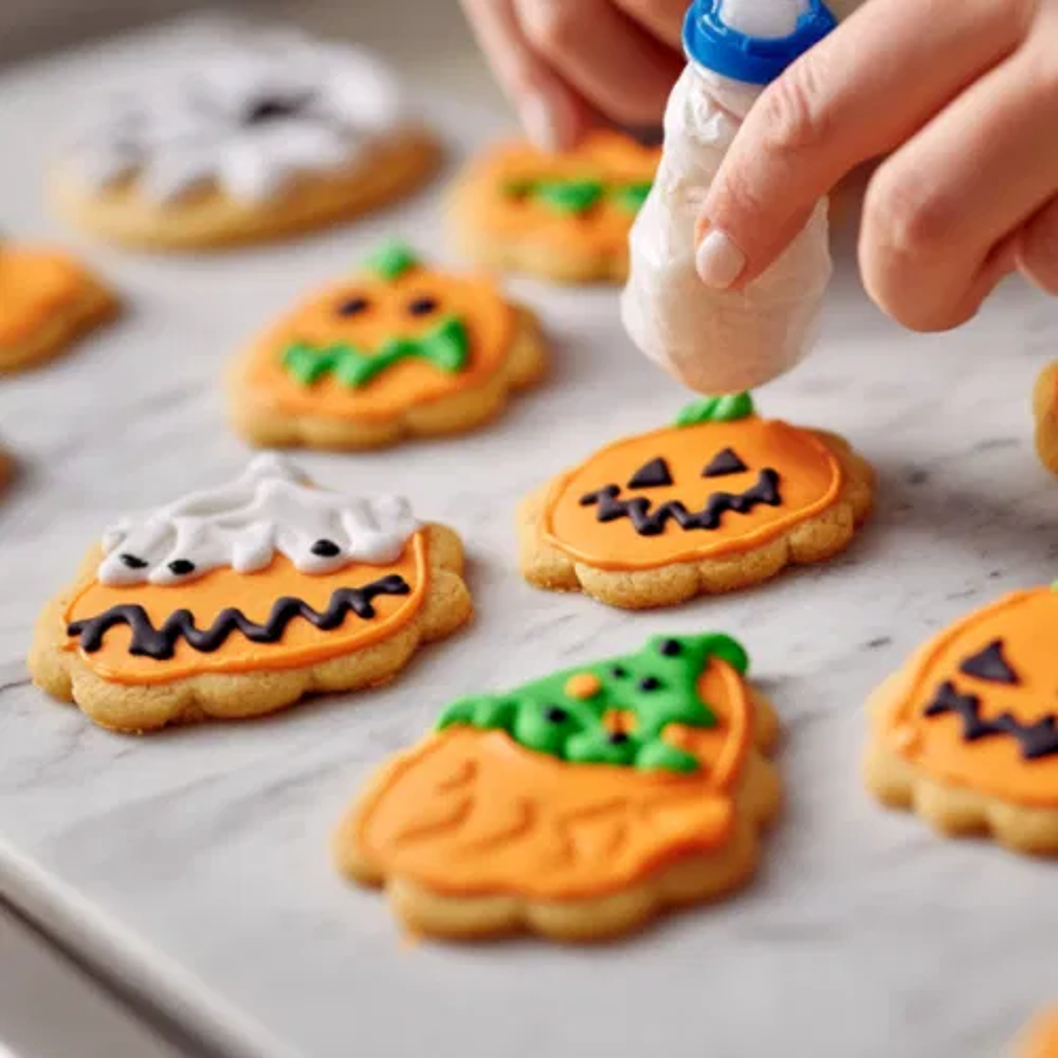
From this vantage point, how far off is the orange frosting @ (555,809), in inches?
Approx. 16.4 in
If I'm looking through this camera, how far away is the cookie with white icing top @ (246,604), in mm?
Approx. 471 mm
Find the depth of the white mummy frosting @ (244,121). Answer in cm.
Approx. 65.8 cm
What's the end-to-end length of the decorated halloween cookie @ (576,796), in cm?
Approx. 7.0 cm
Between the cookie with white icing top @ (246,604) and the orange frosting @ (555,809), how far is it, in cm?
Approx. 8.2 cm
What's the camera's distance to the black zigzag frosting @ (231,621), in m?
Approx. 0.467 m
